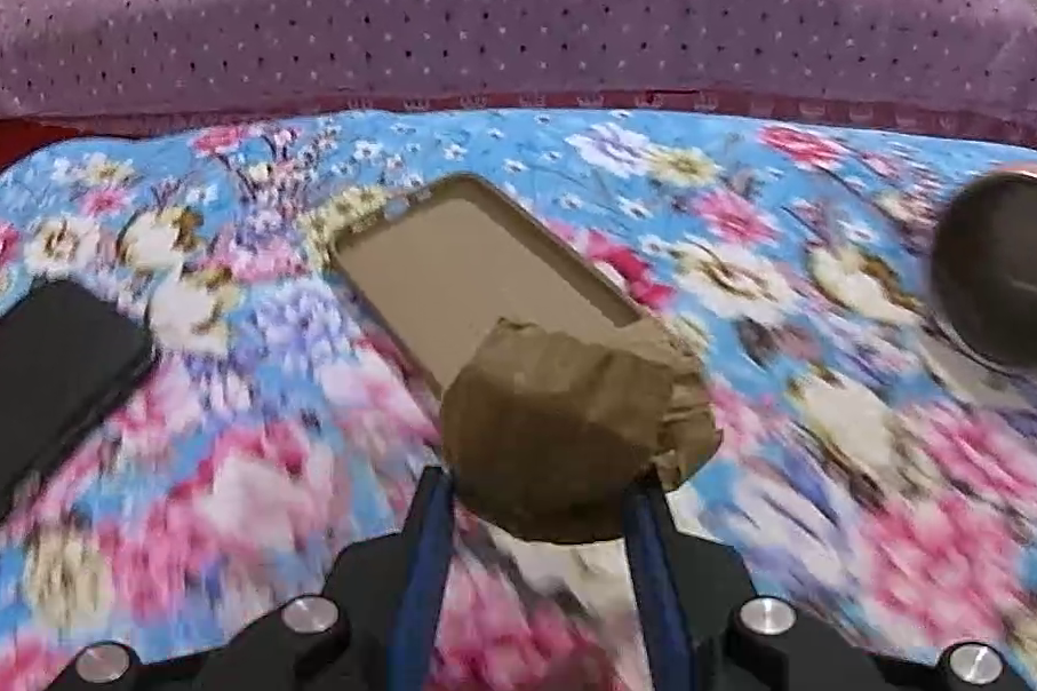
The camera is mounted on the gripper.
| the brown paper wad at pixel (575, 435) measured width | 50 mm |
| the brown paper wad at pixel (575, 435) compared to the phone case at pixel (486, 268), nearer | the brown paper wad |
